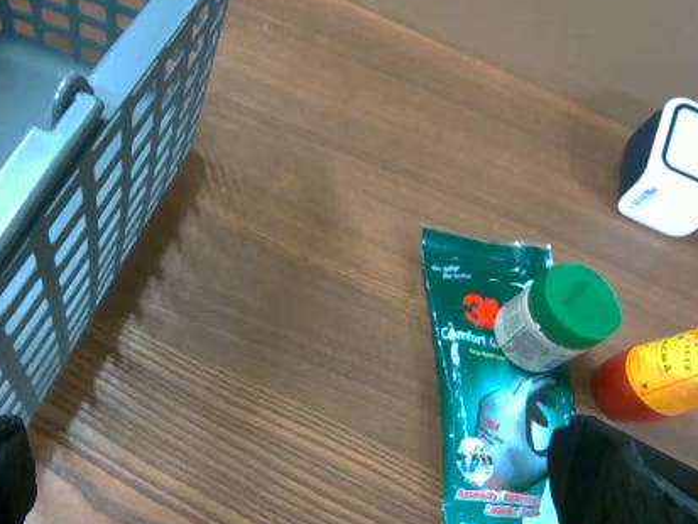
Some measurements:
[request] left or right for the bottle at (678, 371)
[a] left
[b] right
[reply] [b]
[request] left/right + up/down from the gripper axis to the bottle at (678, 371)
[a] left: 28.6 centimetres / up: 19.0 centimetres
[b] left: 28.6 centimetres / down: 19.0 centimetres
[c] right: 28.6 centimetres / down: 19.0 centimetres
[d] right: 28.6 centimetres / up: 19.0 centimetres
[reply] [c]
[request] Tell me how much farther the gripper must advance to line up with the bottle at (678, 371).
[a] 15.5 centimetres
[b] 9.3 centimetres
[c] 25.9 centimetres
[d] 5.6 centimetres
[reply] [c]
